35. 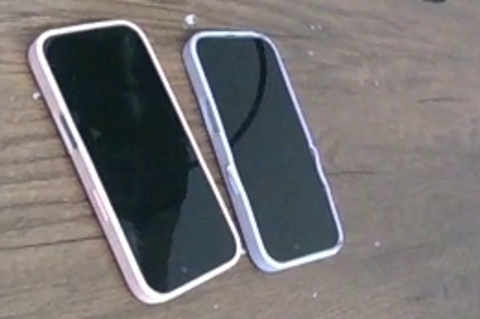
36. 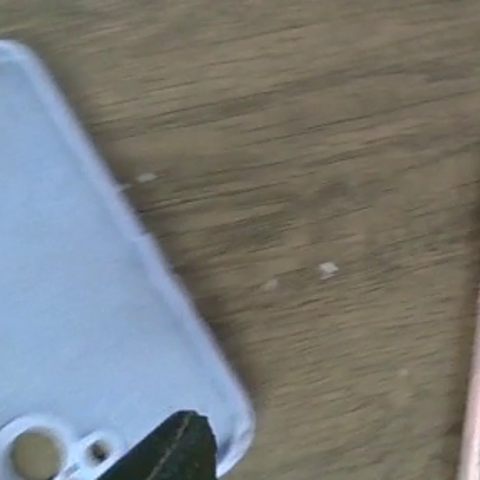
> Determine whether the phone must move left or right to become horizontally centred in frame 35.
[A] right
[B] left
A
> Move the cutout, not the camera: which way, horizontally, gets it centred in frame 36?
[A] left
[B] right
B
